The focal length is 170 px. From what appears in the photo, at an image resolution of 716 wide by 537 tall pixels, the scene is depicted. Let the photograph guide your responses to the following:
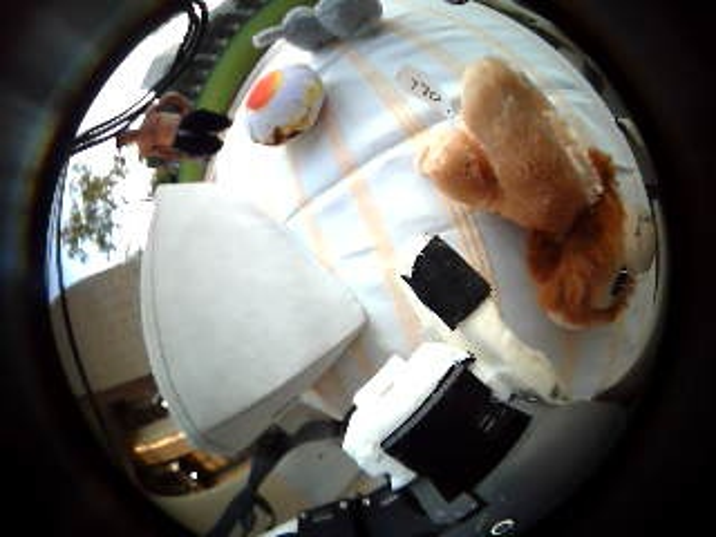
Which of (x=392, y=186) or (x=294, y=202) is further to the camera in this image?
(x=294, y=202)

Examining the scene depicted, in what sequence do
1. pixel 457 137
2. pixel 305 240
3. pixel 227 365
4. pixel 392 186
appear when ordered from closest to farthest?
pixel 457 137 → pixel 227 365 → pixel 392 186 → pixel 305 240

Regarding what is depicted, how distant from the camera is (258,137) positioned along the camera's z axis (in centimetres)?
13.5

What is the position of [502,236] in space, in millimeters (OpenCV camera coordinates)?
(89, -17, 83)

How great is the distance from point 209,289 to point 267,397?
8.0 cm

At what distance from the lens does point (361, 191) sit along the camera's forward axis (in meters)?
0.13

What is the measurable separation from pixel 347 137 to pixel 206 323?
0.18 meters

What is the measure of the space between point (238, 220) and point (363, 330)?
0.602 ft

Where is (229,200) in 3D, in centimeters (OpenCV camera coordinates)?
(-17.5, -8.8, 18.8)

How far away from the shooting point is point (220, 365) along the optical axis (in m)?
0.07

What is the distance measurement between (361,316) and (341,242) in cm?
7.0

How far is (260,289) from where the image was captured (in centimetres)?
11.7

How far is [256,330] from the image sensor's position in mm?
94

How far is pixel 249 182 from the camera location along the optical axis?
9.80 inches

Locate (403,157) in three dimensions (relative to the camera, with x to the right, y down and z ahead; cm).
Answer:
(3.4, -7.8, 10.9)

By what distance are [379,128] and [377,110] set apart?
1.9 centimetres

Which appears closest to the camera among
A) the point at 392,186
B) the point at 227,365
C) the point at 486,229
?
the point at 227,365

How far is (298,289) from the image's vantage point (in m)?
0.14

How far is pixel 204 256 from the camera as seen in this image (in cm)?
10.7

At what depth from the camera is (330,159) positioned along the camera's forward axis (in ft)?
0.48

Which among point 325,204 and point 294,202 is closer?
point 325,204

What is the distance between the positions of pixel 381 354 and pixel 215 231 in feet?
0.67
